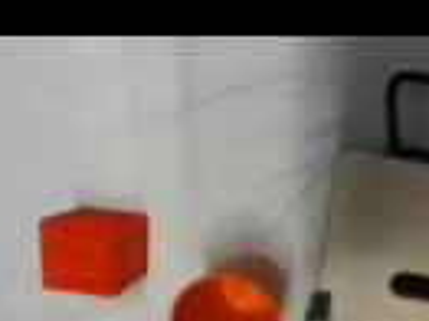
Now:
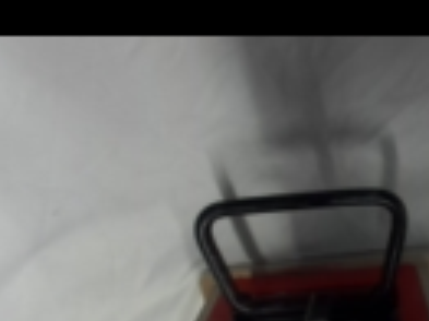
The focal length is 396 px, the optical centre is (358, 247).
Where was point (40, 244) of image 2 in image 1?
[238, 89]
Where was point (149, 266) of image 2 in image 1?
[307, 131]
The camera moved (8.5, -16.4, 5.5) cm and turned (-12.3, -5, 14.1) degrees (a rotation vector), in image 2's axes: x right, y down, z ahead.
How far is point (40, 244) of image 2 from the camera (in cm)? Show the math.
Match in image 1: (238, 89)
Lens distortion: small
Corrected for the turn = (238, 89) rotated by (12.3, 5, -14.1) degrees = (216, 21)
Disparity in y = 21 − 244 = -223 px
Pixels from centre = 21 − 247 = -226 px
Depth = (focal length × move down − pixels from centre × move ahead) ÷ disparity = (396 × (-16.4) − (-226) × 5.5) ÷ (-223) = (-6494.4 − (-1243)) ÷ (-223) = -5251.4 ÷ (-223) = 23.5 cm
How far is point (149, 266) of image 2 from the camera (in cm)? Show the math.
Match in image 1: (307, 131)
Lens distortion: small
Corrected for the turn = (307, 131) rotated by (12.3, 5, -14.1) degrees = (299, 47)
Disparity in y = 47 − 266 = -219 px
Pixels from centre = 47 − 247 = -200 px
Depth = (focal length × move down − pixels from centre × move ahead) ÷ disparity = (396 × (-16.4) − (-200) × 5.5) ÷ (-219) = (-6494.4 − (-1100)) ÷ (-219) = -5394.4 ÷ (-219) = 24.6 cm
